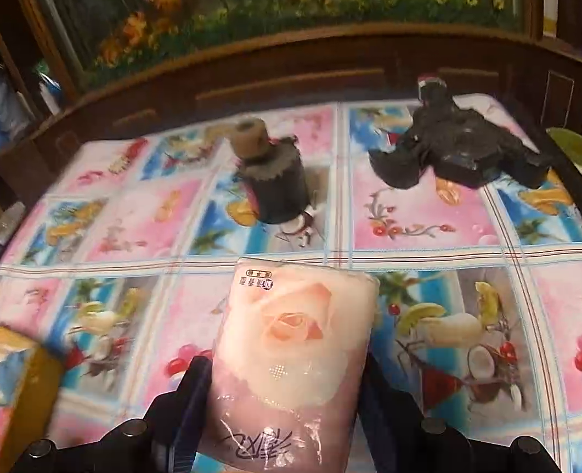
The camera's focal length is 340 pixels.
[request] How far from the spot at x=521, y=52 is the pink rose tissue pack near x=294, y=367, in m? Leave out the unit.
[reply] 1.275
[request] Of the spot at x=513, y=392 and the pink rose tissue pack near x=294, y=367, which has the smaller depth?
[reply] pink rose tissue pack near x=294, y=367
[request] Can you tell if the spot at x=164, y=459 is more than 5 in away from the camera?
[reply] nope
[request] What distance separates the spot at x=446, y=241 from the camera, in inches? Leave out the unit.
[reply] 11.0
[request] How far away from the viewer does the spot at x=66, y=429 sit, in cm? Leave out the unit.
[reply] 21.0
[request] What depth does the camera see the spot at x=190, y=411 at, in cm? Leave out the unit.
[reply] 8.6
